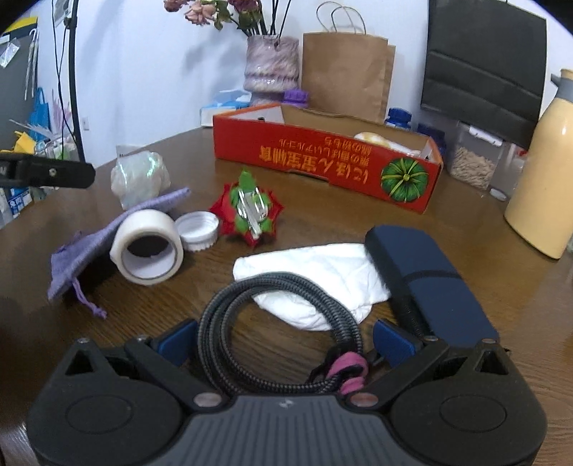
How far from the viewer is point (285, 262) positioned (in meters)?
0.193

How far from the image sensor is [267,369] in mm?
140

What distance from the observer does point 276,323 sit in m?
0.165

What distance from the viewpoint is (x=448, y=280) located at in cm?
16.7

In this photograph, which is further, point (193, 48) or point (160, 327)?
point (193, 48)

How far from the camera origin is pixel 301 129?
308mm

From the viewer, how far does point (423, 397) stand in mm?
52

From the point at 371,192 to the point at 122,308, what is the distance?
0.983ft

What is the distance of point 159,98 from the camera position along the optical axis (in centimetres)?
79.0

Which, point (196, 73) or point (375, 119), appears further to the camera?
point (196, 73)

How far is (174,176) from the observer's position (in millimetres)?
336

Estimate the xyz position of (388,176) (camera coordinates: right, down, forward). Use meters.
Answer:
(0.124, -0.100, 0.297)

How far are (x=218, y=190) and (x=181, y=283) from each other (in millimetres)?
159

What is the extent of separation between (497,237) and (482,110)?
0.270 metres

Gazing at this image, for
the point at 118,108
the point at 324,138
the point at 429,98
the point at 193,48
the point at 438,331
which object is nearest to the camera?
the point at 438,331

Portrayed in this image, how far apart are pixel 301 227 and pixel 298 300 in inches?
4.23

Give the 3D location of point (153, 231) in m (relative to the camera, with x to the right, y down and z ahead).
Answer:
(-0.087, -0.018, 0.158)

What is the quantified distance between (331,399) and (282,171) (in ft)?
1.118

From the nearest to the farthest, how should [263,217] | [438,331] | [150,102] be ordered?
[438,331] < [263,217] < [150,102]

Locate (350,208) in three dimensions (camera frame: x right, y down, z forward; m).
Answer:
(0.072, -0.057, 0.294)

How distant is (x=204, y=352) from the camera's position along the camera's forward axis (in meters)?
0.120

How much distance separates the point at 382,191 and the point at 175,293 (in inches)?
10.39
